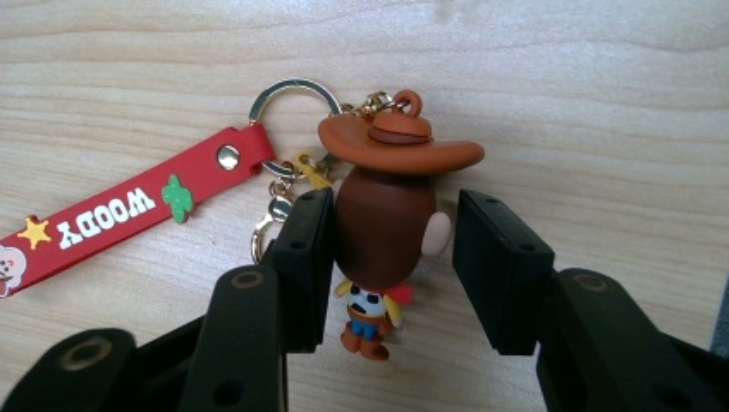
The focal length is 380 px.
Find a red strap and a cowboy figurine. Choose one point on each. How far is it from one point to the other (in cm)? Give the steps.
Red strap: pixel (62, 239), depth ≈ 11.9 cm
Cowboy figurine: pixel (392, 229), depth ≈ 8.2 cm
Difference in the image plane ≈ 10.3 cm
Depth difference = 11.9 − 8.2 = 3.7 cm
Distance = √(difference in the image plane² + depth difference²) = √(10.3² + 3.7²) = 10.9 cm
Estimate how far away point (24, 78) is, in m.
0.13
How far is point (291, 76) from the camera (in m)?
0.12
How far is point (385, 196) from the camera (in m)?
0.08
